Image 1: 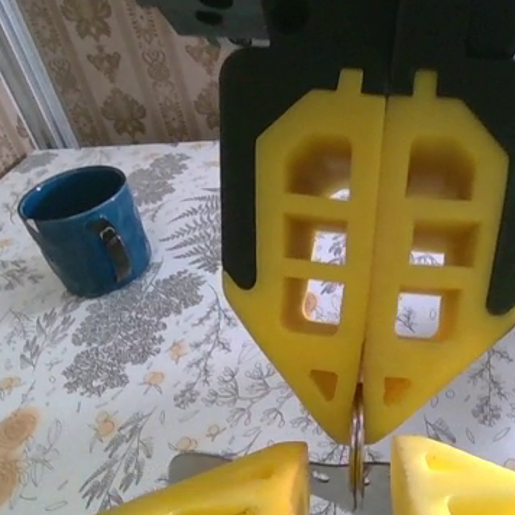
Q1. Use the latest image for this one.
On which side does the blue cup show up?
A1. left

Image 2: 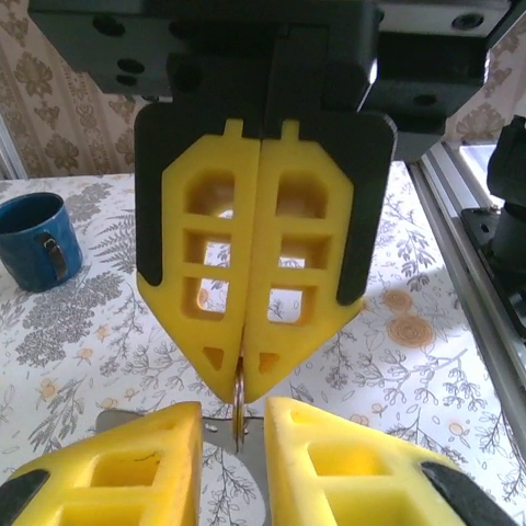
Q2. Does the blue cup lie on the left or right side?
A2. left

